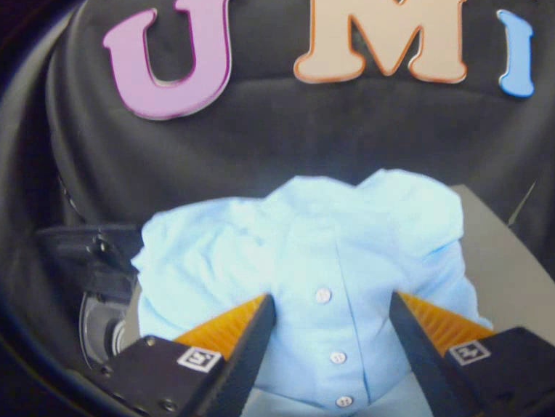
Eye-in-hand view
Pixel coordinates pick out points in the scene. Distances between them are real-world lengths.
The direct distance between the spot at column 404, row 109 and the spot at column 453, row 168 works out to 22 cm.
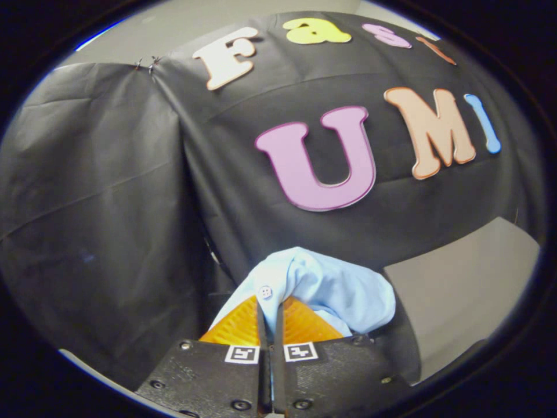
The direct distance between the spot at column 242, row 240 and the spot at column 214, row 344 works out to 51 cm.
